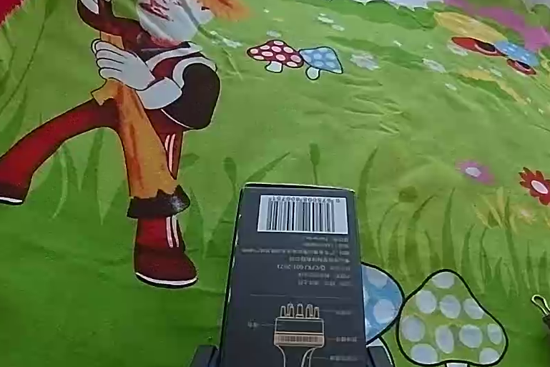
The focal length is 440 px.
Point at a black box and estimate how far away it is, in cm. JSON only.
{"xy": [294, 358], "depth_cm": 10.8}
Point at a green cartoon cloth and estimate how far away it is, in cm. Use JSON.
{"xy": [115, 64], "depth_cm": 21.7}
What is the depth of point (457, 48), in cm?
34.8
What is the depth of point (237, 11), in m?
0.30
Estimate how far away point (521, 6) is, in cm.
42.5
